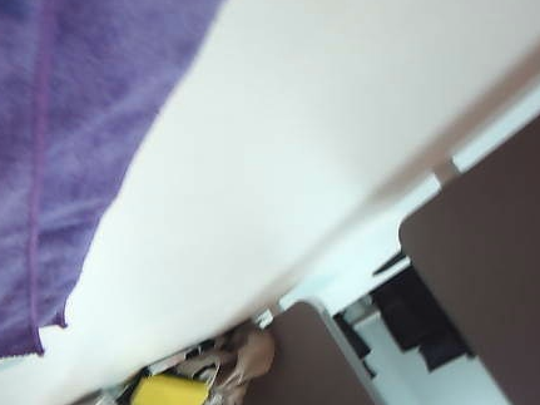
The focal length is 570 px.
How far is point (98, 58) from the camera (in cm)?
16.3
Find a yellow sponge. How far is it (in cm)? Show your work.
Position in the image: (163, 395)
Endpoints: (135, 389), (202, 402)
Size in pixels = √((202 - 135)² + (402 - 389)²) = 68 px
Physical size ≈ 10.6 cm
Depth = focal length · physical size / size in pixels = 570 · 10.6 / 68 = 88.9 cm
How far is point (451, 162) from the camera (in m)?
0.602
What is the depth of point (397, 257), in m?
1.251
